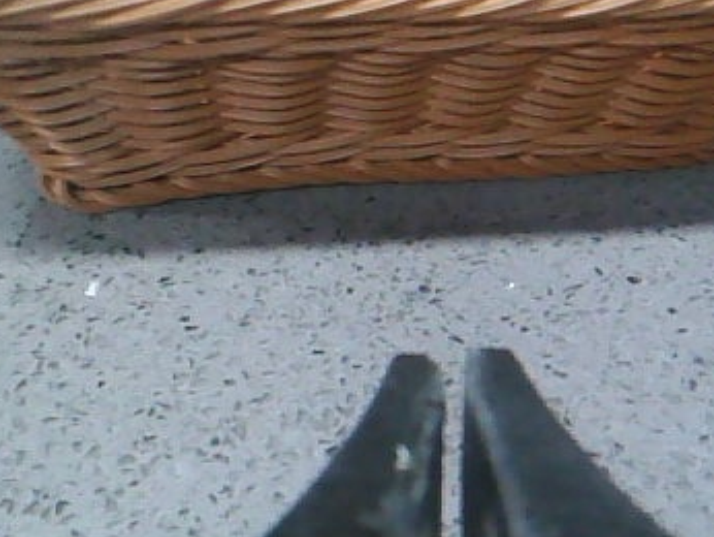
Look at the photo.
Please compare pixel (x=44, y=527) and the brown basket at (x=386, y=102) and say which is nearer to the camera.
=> Pixel (x=44, y=527) is the nearer one.
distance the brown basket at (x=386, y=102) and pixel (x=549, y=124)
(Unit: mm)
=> It's about 40 mm.
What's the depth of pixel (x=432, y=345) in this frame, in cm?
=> Approximately 19.8 cm.
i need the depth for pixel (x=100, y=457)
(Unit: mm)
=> Looks like 179 mm.
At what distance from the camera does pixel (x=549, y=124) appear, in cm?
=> It's about 22.6 cm away.
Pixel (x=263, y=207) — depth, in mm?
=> The depth is 236 mm.
